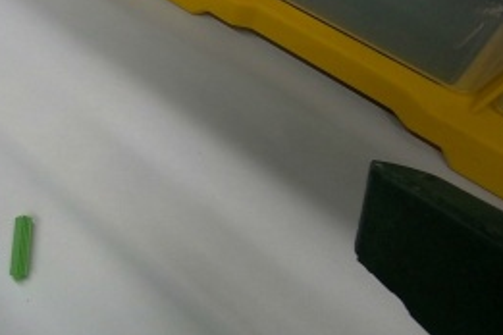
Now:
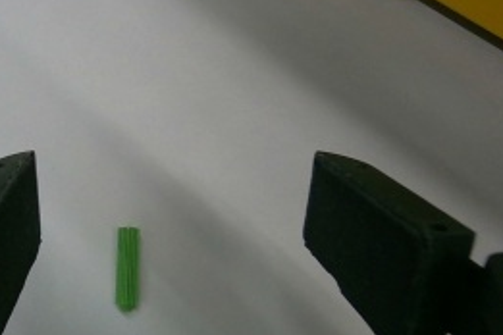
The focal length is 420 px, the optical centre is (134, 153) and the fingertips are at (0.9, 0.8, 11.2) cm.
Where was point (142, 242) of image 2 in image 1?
[36, 228]
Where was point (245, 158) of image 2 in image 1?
[124, 165]
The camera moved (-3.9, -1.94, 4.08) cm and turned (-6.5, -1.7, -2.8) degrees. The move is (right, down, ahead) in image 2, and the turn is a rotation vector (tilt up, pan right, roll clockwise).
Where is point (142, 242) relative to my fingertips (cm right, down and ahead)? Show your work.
Match in image 1: (36, 228)
Lens distortion: small
With the camera's turn undone = (36, 228) rotated by (6.5, 1.7, 2.8) degrees = (48, 175)
Parallax in x = 48 - 142 = -94 px
Pixels from centre = 48 - 134 = -86 px
Depth = (focal length × move right - pixels from centre × move ahead) / parallax = (420 × (-3.9) - (-86) × 4.08) / (-94) = (-1638 - (-350.88)) / (-94) = -1287.12 / (-94) = 13.7 cm
Right of the camera = (x - centre x) × depth / focal length = (142 - 134) × 13.7 / 420 = 0.3 cm
Down from the camera = (y - centre y) × depth / focal length = (242 - 153) × 13.7 / 420 = 2.9 cm
Offset = (right, down, depth) - fingertips = (0.3, 2.9, 13.7) - (0.9, 0.8, 11.2) = (-0.6, 2.1, 2.5) cm
Would closing now pinch that exact spot? no
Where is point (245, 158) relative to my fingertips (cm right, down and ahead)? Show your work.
Match in image 1: (124, 165)
Lens distortion: small
With the camera's turn undone = (124, 165) rotated by (6.5, 1.7, 2.8) degrees = (137, 117)
Parallax in x = 137 - 245 = -108 px
Pixels from centre = 137 - 134 = 3 px
Depth = (focal length × move right - pixels from centre × move ahead) / parallax = (420 × (-3.9) - 3 × 4.08) / (-108) = (-1638 - 12.24) / (-108) = -1650.24 / (-108) = 15.3 cm
Right of the camera = (x - centre x) × depth / focal length = (245 - 134) × 15.3 / 420 = 4.0 cm
Down from the camera = (y - centre y) × depth / focal length = (158 - 153) × 15.3 / 420 = 0.2 cm
Offset = (right, down, depth) - fingertips = (4.0, 0.2, 15.3) - (0.9, 0.8, 11.2) = (3.1, -0.6, 4.1) cm
Would closing now pinch that exact spot? no
